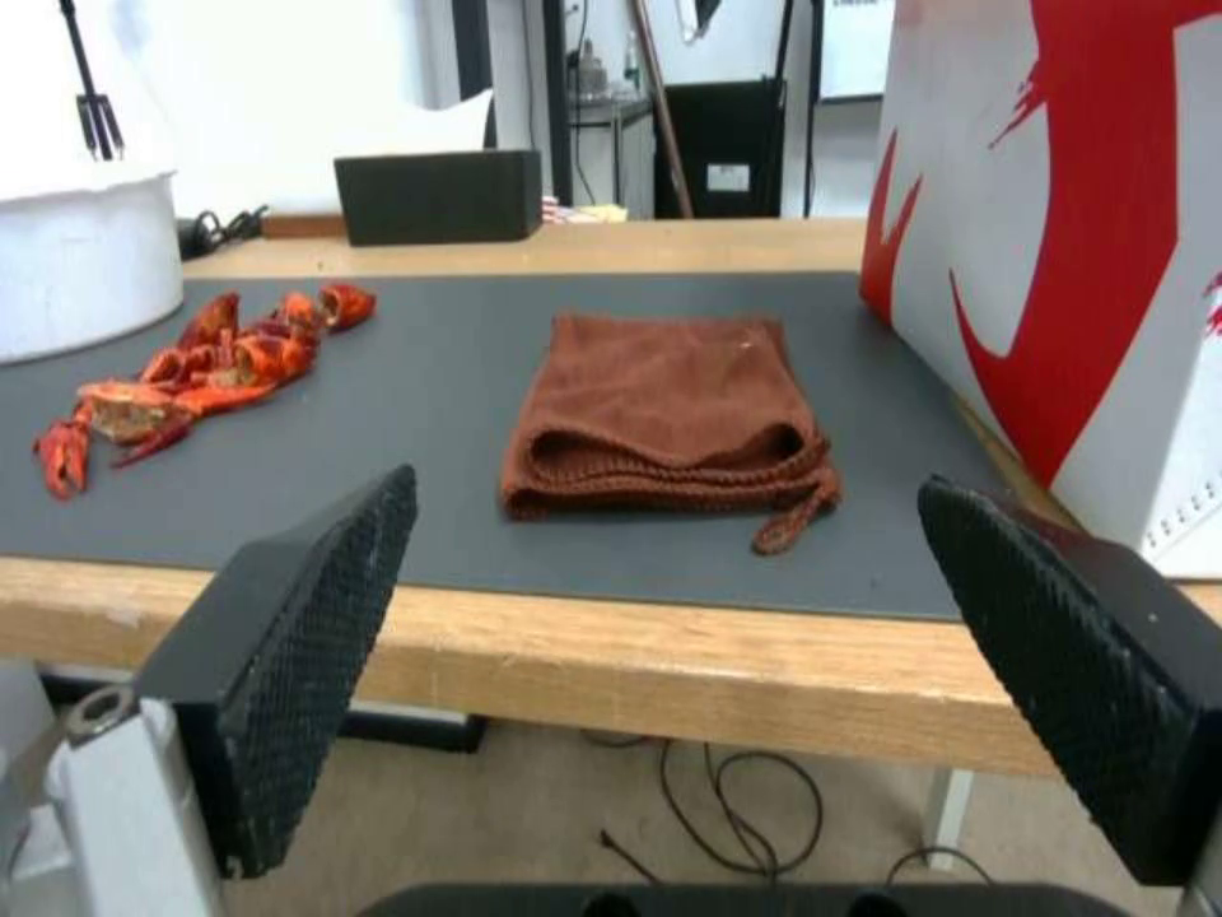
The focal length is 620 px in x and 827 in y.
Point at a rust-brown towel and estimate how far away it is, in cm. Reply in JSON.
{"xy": [656, 415], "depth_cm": 28.2}
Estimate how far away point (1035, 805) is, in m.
1.008
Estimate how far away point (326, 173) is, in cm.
85.2
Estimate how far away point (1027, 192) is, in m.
0.248
